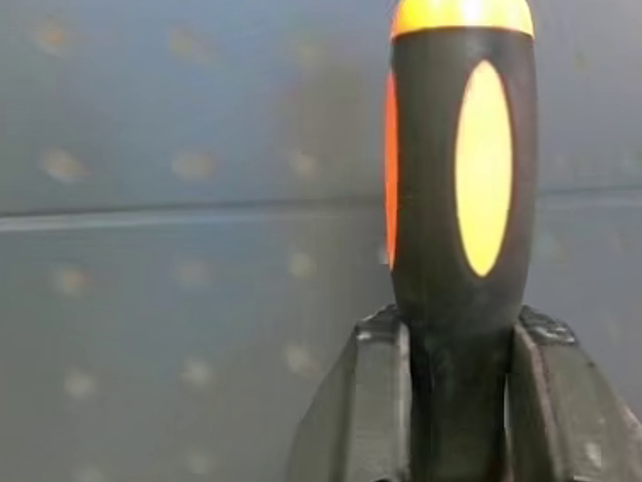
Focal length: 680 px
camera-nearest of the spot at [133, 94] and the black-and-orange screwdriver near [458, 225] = black-and-orange screwdriver near [458, 225]
